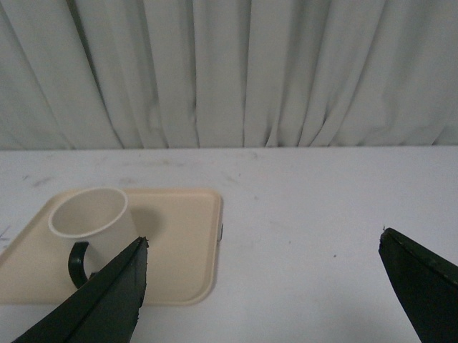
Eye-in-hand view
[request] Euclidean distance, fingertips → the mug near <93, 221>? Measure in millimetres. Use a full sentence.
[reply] The distance separating the mug near <93, 221> from the fingertips is 379 mm.
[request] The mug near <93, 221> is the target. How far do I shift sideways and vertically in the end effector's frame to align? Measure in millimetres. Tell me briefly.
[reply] It's 208 mm left and 197 mm down.
